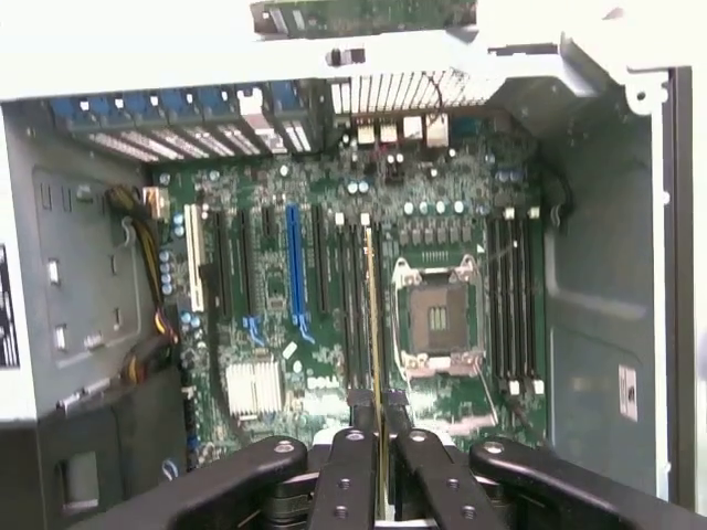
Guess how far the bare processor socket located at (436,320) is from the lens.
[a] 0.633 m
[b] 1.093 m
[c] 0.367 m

c

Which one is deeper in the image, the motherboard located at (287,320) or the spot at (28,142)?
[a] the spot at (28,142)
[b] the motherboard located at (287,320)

b

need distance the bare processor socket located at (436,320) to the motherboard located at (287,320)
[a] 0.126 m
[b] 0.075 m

a

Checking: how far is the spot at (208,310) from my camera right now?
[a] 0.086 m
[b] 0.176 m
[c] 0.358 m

c

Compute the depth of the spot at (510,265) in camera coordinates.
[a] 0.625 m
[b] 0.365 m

b

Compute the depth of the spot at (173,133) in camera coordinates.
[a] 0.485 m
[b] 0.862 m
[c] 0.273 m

c

